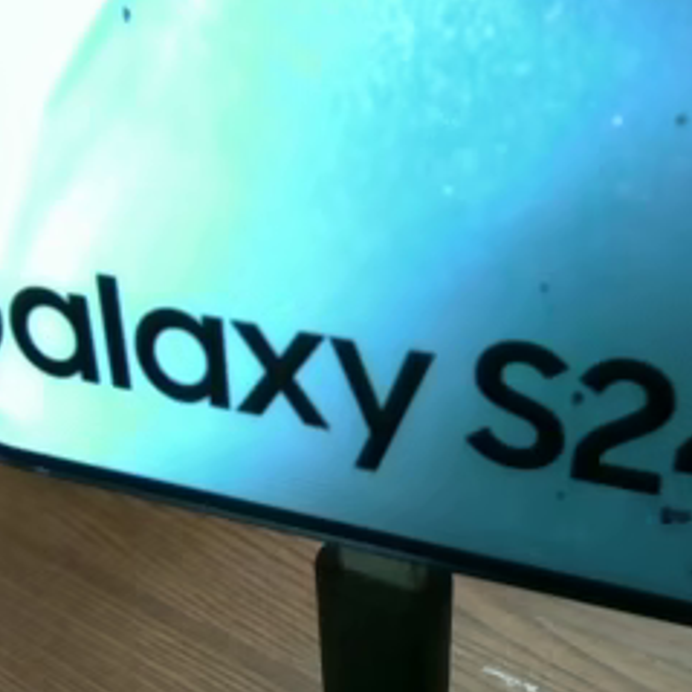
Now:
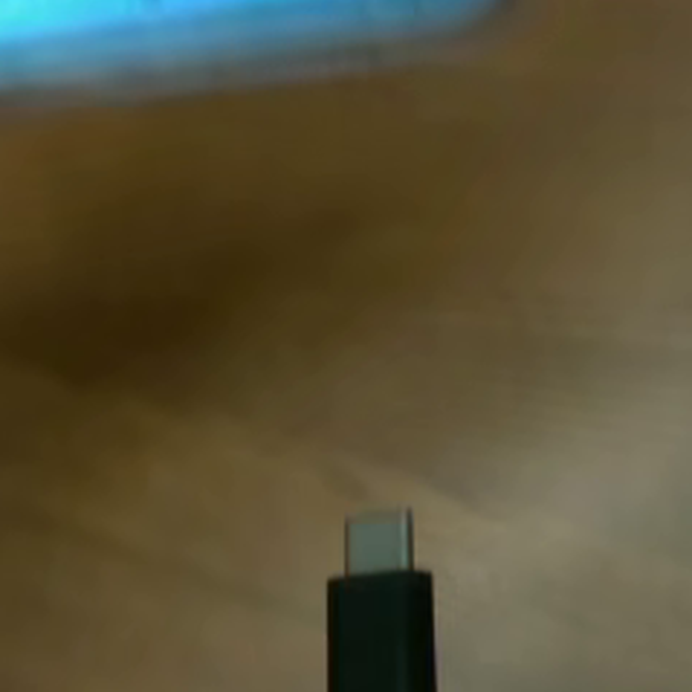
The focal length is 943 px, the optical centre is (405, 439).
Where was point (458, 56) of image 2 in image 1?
hidden
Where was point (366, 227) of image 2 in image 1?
hidden
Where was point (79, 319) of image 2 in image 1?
hidden
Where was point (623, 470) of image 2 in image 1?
out of view
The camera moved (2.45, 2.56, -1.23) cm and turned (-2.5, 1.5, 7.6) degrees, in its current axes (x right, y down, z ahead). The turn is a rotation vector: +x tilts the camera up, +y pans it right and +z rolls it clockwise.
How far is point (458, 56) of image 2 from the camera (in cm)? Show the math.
In image 1: hidden, so can't triangulate
Depth ≈ 48.6 cm
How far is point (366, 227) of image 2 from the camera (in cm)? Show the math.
In image 1: hidden, so can't triangulate
Depth ≈ 48.1 cm
